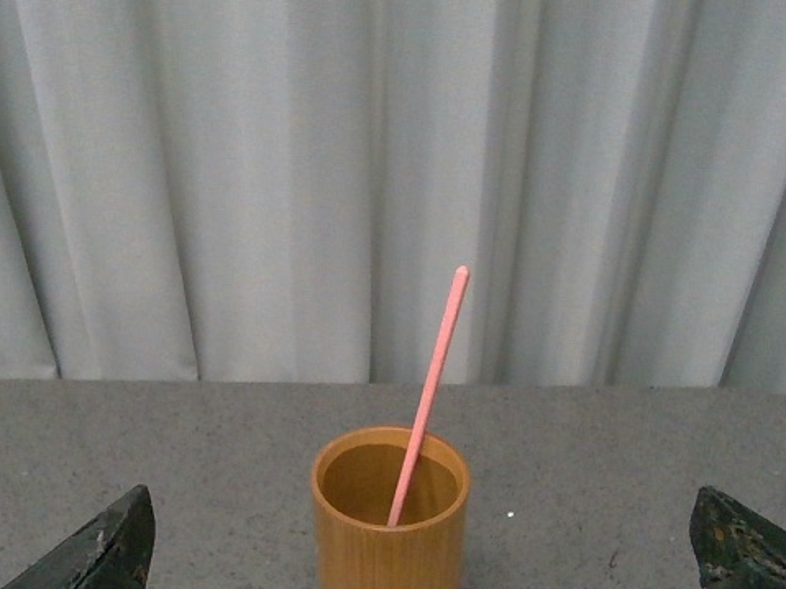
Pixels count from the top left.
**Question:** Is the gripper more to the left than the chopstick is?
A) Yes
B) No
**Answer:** A

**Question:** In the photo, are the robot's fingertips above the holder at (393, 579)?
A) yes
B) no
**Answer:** A

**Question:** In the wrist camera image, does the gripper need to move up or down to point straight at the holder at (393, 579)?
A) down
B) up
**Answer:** A

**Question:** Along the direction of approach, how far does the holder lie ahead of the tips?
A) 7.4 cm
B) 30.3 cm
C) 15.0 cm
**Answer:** C

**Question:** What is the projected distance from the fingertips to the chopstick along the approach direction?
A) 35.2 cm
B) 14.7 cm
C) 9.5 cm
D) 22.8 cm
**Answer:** D

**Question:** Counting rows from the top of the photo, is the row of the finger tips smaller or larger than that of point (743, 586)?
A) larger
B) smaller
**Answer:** B

